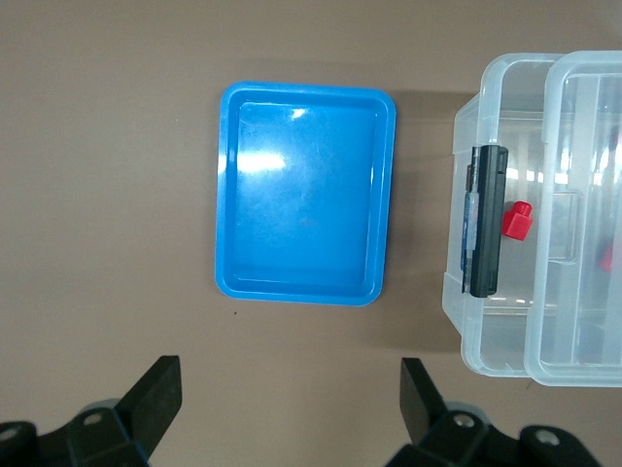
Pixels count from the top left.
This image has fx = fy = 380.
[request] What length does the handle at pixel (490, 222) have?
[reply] Based on the photo, the length of the handle at pixel (490, 222) is estimated at 17.7 centimeters.
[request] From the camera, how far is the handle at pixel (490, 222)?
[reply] The handle at pixel (490, 222) appears at a camera distance of 43.1 centimeters.
